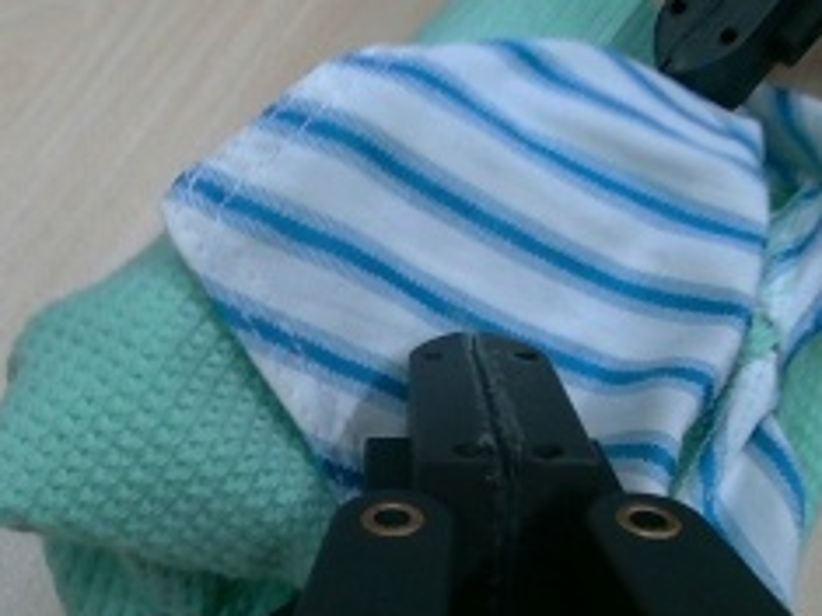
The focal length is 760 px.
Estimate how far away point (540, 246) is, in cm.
10.2
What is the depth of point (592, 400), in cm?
9.9
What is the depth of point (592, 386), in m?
0.100
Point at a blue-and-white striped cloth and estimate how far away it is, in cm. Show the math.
Pixel: (484, 187)
Edge pixels: (170, 198), (796, 346)
Span in the image = √((796 - 170)² + (346 - 198)²) = 643 px
Actual span ≈ 9.0 cm
Distance from the camera = focal length × actual span / span in the image = 760 × 9.0 / 643 = 10.6 cm
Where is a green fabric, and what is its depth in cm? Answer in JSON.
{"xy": [141, 460], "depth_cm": 9.6}
